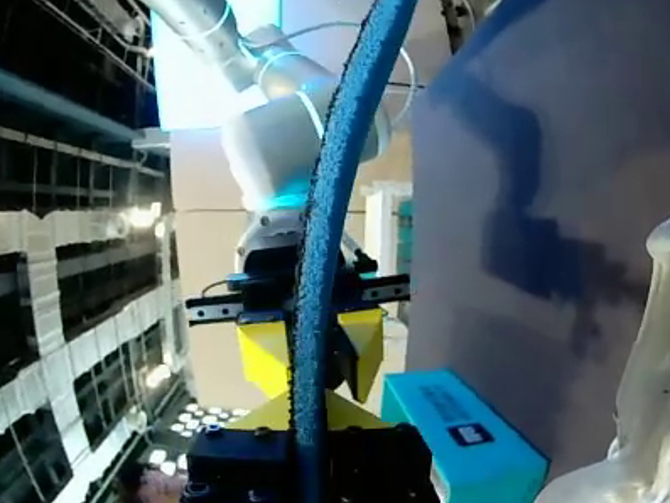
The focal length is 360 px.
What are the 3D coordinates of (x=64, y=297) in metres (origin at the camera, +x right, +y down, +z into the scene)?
(-4.339, 0.749, 4.531)

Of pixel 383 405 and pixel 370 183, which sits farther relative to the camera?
pixel 370 183

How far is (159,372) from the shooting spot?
7035 mm

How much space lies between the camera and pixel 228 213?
2.09 meters

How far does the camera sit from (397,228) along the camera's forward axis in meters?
1.78

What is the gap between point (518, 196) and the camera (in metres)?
0.46

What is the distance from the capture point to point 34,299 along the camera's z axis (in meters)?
3.61

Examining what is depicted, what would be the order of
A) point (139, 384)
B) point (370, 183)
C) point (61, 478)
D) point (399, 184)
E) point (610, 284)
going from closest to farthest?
point (610, 284), point (399, 184), point (370, 183), point (61, 478), point (139, 384)

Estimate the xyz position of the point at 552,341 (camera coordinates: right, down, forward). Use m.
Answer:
(0.270, 0.109, 0.372)

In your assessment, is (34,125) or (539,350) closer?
(539,350)

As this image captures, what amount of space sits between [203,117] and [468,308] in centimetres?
153.0

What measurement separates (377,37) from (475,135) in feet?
1.99

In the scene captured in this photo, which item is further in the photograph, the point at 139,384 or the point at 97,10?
the point at 139,384

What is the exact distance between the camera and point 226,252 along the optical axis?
7.046 ft

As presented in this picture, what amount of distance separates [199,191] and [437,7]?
2112 mm

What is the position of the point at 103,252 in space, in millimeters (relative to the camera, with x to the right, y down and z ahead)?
(-4210, 7, 5552)

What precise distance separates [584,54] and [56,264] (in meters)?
6.01

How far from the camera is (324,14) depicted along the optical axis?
1993mm

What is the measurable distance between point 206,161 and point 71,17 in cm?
493.4

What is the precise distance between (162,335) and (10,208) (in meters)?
4.45

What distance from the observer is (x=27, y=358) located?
3498 mm

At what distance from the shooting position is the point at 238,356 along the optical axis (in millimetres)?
2344

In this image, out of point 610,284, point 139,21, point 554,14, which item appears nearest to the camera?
point 610,284
